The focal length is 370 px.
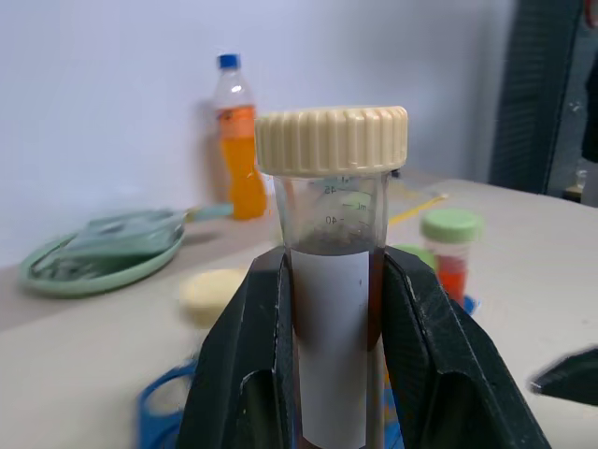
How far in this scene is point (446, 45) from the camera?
877 mm

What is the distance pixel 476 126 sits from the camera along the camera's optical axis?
1034 mm

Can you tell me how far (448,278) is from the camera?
0.24 meters

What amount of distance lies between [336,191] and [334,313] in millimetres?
27

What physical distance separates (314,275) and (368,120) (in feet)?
0.11

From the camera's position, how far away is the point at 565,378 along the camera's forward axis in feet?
0.46

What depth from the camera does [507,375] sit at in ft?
0.19

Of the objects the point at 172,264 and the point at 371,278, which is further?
the point at 172,264

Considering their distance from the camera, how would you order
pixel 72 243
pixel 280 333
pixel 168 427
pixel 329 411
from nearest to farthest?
pixel 280 333, pixel 329 411, pixel 168 427, pixel 72 243

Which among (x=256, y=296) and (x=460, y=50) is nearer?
(x=256, y=296)

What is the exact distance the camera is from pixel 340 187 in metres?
0.07

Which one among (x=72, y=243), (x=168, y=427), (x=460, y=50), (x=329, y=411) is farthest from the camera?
(x=460, y=50)

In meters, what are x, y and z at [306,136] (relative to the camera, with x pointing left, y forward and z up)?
(-0.001, 0.069, 0.017)

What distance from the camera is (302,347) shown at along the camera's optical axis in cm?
8.9

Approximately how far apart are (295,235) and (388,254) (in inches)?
0.90

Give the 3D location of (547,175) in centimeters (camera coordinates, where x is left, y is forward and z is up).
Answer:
(-73.6, 108.8, 14.7)

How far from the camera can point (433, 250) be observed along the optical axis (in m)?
0.23

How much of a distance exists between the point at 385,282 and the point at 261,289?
2.9 centimetres

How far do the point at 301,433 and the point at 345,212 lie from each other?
0.06 m

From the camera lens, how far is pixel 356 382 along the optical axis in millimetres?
87

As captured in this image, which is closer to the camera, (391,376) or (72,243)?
(391,376)

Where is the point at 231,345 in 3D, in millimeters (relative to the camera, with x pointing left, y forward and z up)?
(11, 63, -21)

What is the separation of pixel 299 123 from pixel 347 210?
0.066ft
